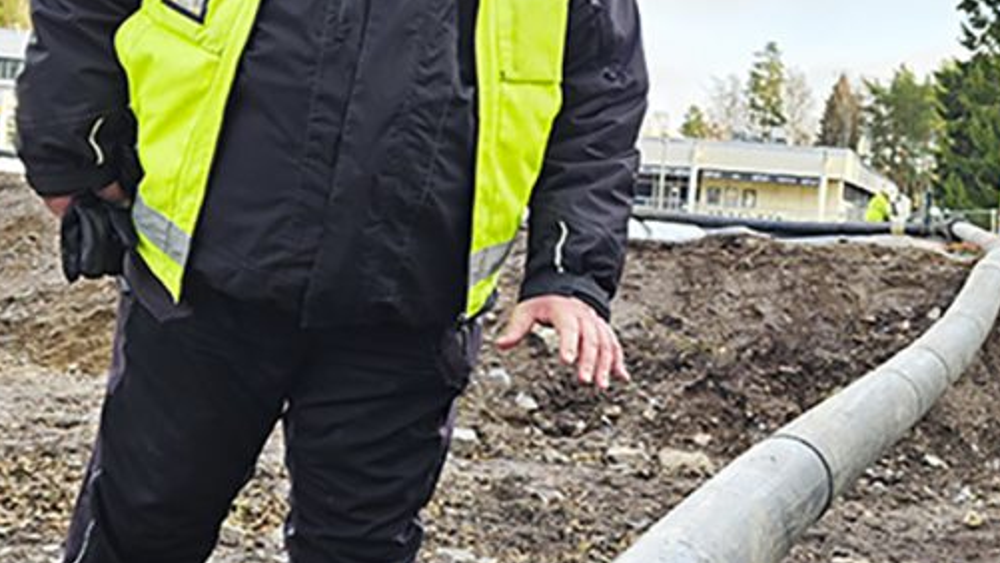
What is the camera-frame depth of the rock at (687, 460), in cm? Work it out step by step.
Edge pixels: (657, 460), (716, 465)
Real size across the line of sight: about 28.8 cm
Size in the image = sqrt((716 - 657)^2 + (465 - 460)^2) = 59 px
Focal length: about 1390 px
Depth = focal length * real size / size in the image = 1390 * 28.8 / 59 = 678.5 cm
